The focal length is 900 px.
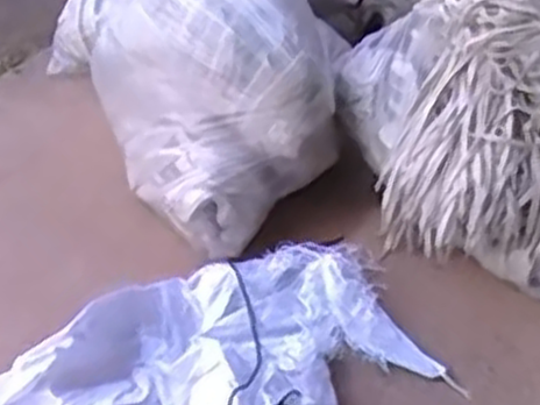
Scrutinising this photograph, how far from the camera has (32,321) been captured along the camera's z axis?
119.3cm

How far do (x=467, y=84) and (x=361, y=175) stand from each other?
0.230 meters

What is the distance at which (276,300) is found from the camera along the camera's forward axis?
1.122 m

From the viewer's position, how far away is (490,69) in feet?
3.891

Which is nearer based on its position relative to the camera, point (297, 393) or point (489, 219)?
point (297, 393)

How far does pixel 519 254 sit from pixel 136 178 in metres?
0.553

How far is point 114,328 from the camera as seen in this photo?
3.527 feet

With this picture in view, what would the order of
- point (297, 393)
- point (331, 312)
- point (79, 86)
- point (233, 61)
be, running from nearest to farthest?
point (297, 393), point (331, 312), point (233, 61), point (79, 86)

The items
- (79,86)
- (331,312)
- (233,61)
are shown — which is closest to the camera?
(331,312)

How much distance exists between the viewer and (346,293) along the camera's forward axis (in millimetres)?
1120

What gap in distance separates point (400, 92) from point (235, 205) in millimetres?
276

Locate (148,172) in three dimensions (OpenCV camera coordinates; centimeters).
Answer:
(-17.8, -4.3, 131.2)

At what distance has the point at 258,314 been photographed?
109.8 cm

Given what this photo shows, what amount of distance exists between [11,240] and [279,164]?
0.402 m

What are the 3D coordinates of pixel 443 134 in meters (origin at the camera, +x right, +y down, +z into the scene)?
(0.221, -0.087, 1.168)

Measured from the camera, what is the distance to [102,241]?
1322mm

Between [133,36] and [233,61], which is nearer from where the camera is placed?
[233,61]

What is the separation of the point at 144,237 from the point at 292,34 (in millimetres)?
375

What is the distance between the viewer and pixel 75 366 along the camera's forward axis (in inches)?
41.81

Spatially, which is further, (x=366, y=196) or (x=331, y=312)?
(x=366, y=196)

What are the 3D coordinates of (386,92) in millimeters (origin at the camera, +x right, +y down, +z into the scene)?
(161, -152, 1262)

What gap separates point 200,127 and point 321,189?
224 millimetres

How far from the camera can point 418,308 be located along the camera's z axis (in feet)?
3.859
